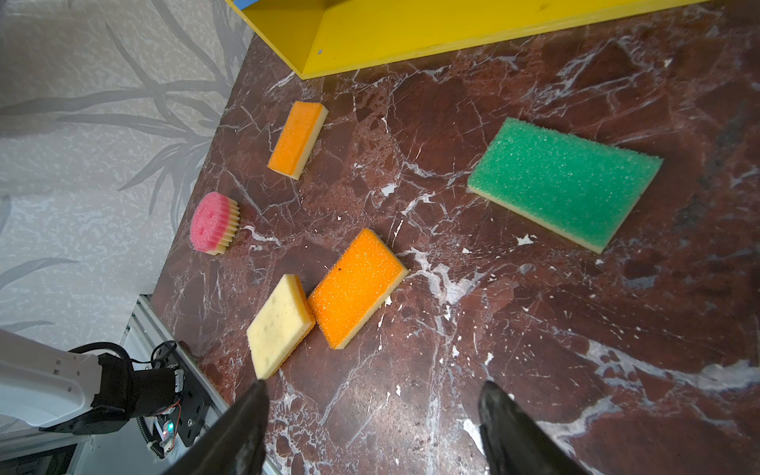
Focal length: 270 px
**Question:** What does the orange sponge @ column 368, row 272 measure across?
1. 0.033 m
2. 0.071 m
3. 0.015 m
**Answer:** 2

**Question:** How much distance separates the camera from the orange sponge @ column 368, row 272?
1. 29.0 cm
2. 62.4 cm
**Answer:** 1

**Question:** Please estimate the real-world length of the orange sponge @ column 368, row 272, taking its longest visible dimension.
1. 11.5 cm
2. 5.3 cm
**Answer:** 1

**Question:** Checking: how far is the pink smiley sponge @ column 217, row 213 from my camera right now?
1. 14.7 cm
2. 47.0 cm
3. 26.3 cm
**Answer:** 2

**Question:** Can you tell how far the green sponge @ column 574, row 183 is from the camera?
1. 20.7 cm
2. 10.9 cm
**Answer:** 1

